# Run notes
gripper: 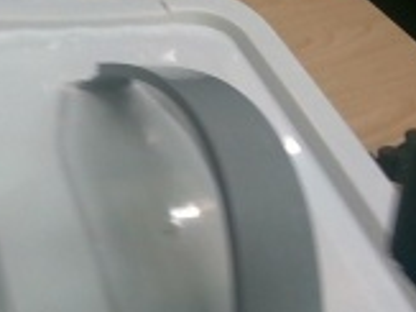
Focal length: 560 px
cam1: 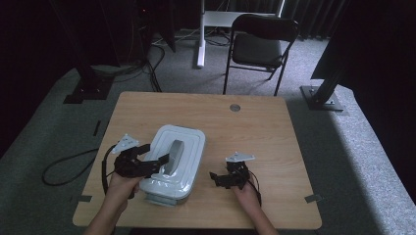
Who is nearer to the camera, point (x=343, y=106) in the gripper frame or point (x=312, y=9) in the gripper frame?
point (x=343, y=106) in the gripper frame
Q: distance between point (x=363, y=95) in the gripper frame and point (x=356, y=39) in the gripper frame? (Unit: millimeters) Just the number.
87
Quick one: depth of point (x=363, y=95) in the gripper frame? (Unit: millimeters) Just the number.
502
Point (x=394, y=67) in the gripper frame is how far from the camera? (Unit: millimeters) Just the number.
554
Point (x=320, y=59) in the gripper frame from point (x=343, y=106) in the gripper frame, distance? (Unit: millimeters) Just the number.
58
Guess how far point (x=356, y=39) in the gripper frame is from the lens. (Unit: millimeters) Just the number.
562
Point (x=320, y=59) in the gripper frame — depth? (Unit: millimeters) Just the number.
516
